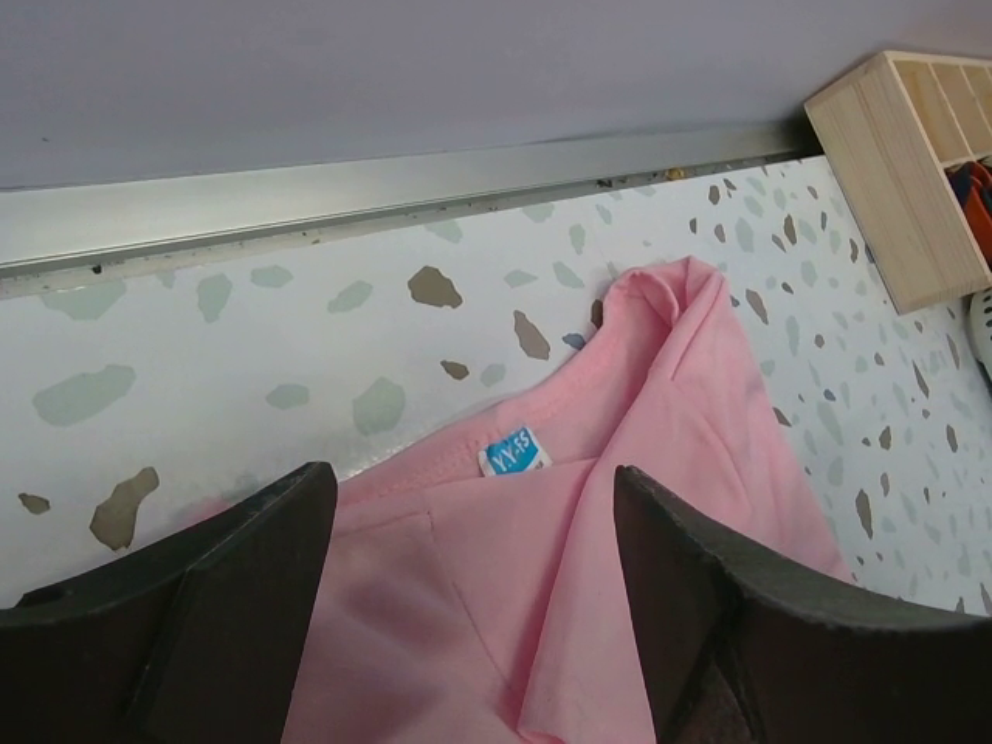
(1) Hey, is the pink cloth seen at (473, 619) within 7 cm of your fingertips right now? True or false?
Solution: True
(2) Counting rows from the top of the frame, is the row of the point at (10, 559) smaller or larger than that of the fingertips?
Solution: The row number is larger for the point at (10, 559).
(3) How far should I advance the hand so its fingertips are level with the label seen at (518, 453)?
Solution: Approx. 34 mm.
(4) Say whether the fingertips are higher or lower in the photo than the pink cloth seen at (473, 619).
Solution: The fingertips are higher in the photo.
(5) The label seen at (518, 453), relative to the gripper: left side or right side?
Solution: It's right for the label seen at (518, 453).
